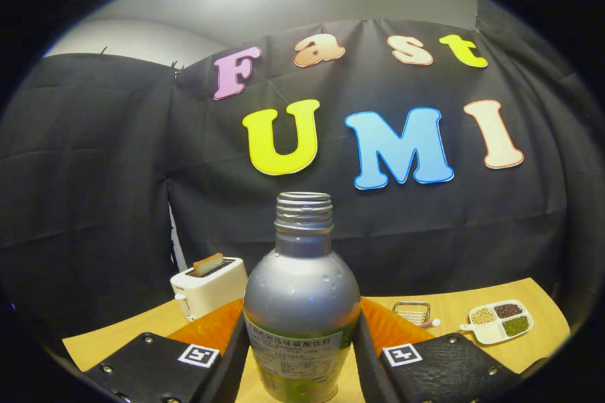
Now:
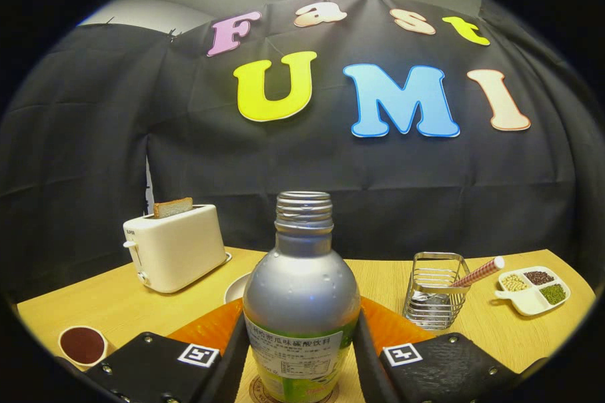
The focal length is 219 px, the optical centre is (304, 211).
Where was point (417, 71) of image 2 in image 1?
[415, 114]
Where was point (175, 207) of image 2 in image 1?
[210, 263]
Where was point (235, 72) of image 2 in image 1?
[244, 121]
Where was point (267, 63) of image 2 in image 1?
[273, 112]
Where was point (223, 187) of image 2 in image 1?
[243, 234]
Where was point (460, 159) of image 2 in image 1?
[453, 201]
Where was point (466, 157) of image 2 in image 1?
[459, 198]
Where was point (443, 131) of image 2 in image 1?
[438, 177]
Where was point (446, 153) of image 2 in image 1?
[440, 197]
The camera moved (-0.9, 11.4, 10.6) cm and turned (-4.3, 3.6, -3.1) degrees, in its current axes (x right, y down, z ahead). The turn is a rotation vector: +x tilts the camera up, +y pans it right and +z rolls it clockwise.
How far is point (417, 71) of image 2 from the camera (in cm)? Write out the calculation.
Same point in image 1: (415, 114)
Lens distortion: too large to triangulate
Estimated depth ~ 45.9 cm
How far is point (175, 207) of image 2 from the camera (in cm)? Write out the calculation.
Same point in image 1: (210, 263)
Lens distortion: too large to triangulate
Estimated depth ~ 41.5 cm
